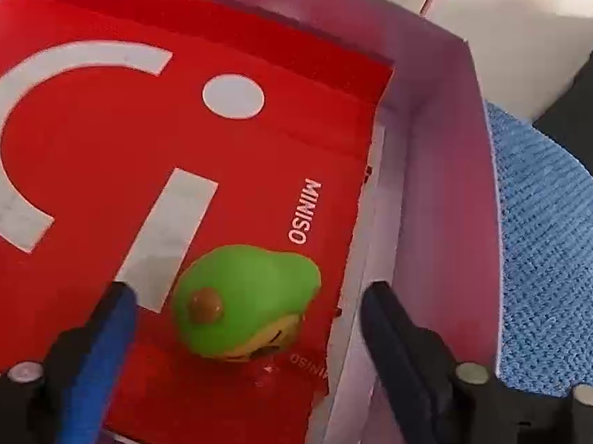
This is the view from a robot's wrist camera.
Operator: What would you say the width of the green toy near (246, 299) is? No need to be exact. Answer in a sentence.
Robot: The breadth of the green toy near (246, 299) is about 4 centimeters.
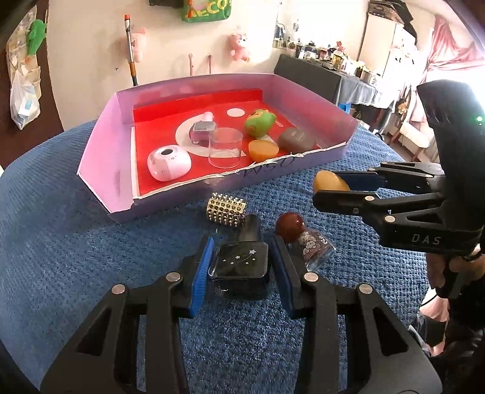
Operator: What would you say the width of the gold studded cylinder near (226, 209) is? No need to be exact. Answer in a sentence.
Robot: The breadth of the gold studded cylinder near (226, 209) is about 3 centimeters.
